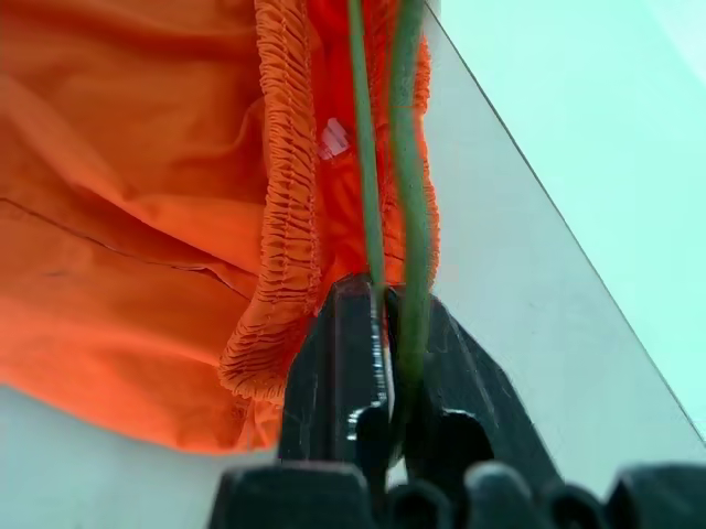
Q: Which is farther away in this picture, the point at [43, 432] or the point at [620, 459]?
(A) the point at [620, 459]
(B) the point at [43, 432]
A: A
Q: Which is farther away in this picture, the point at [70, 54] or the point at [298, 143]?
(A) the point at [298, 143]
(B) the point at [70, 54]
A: B
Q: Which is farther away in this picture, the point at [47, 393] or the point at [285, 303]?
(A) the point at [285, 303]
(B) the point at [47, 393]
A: B
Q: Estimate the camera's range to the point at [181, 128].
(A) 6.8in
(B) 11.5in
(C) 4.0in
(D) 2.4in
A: A
